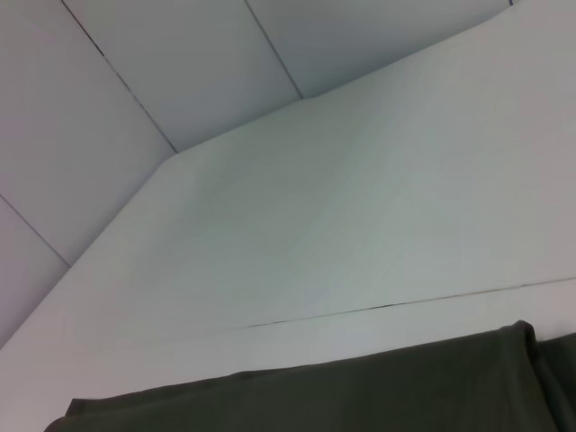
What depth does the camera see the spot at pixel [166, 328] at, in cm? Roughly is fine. 63 centimetres.
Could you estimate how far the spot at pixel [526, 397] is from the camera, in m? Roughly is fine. 0.32 metres.
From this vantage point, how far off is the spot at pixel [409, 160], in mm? 625 millimetres.
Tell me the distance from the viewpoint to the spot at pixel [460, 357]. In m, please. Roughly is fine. 0.37 metres.
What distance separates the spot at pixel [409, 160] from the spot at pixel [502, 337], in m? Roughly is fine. 0.30 metres.
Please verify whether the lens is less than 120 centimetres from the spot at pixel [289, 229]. Yes.
